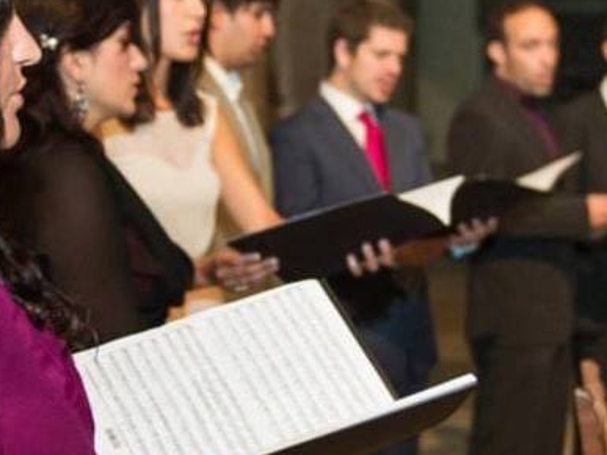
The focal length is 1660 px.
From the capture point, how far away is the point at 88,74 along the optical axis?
273cm

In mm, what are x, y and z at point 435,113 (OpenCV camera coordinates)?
(1224, -1057, 15487)

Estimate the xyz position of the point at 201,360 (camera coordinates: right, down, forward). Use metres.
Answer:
(-0.11, 0.15, 1.83)

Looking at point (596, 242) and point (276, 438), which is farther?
point (596, 242)

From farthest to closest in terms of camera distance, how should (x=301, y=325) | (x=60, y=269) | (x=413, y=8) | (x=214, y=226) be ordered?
(x=413, y=8)
(x=214, y=226)
(x=60, y=269)
(x=301, y=325)

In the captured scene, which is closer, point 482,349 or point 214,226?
point 214,226

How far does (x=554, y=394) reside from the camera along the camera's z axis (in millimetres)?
4584

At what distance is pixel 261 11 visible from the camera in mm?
4220

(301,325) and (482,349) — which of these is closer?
(301,325)

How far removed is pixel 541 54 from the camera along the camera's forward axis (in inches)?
189

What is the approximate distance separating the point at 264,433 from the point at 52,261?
91cm

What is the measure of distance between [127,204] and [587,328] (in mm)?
2266

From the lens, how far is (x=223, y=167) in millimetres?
3735

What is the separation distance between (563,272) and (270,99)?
4127 millimetres

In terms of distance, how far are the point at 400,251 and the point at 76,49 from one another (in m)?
1.47

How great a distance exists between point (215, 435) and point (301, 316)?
0.21 meters

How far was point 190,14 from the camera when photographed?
3.45 m

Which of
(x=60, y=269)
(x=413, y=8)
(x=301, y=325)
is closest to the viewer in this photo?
(x=301, y=325)

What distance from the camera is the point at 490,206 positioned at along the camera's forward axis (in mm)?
3900

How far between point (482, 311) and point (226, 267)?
1.45 meters

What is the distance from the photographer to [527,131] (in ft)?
15.6

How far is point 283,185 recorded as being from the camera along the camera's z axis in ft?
14.1

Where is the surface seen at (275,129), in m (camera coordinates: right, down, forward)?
(-0.07, -0.26, 4.38)
